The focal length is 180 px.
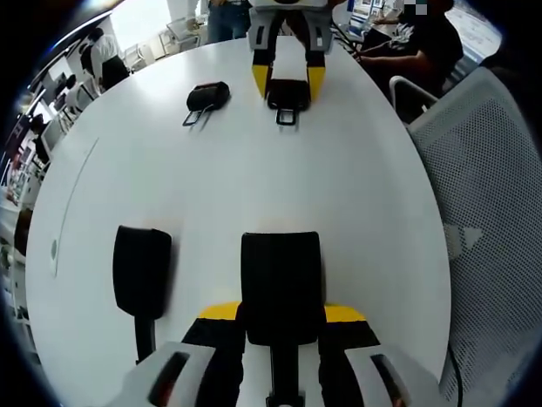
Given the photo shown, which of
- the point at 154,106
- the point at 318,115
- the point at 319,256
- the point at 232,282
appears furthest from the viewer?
the point at 154,106

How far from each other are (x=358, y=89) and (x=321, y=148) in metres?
0.170

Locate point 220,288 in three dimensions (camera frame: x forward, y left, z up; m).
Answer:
(0.125, 0.039, -0.063)

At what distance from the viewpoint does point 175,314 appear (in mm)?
116

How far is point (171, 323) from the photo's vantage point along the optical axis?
0.367ft

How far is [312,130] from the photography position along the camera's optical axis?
0.189 m

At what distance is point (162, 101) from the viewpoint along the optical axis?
24.7 cm

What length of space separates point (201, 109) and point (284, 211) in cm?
17.4

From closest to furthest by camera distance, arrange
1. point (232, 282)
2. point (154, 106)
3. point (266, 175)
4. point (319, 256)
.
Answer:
1. point (319, 256)
2. point (232, 282)
3. point (266, 175)
4. point (154, 106)

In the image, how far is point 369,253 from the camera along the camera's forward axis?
5.14 inches

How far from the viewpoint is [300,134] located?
18.6 cm

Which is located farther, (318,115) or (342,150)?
(318,115)

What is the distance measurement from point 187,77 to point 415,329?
20.05 inches

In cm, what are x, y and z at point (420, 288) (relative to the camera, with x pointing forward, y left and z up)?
(11.1, -13.4, -7.4)

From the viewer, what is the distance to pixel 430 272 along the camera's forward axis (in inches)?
4.58

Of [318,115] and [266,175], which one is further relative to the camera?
[318,115]

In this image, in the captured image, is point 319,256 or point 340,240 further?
point 340,240

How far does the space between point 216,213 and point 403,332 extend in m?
0.195

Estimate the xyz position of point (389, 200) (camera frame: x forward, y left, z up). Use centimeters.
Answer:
(15.0, -11.2, 0.5)

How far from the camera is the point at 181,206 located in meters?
0.156

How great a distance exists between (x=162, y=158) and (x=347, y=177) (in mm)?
201

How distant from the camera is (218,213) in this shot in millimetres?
152

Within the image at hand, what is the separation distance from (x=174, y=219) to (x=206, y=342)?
11.9 cm
